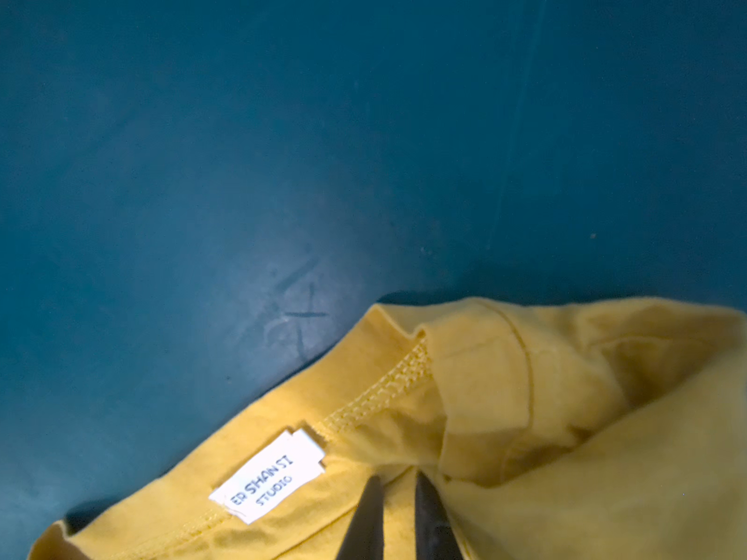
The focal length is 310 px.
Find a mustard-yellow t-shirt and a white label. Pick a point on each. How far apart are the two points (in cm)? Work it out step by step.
Mustard-yellow t-shirt: at (570, 418), depth ≈ 7.8 cm
White label: at (284, 467), depth ≈ 9.7 cm
Offset in the image plane ≈ 8.1 cm
Depth offset = 9.7 - 7.8 = 1.9 cm
Straight-line distance = √(offset in the image plane² + depth offset²) = √(8.1² + 1.9²) = 8.3 cm
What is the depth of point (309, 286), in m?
0.08
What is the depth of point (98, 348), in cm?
9.6
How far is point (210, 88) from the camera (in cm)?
7.0
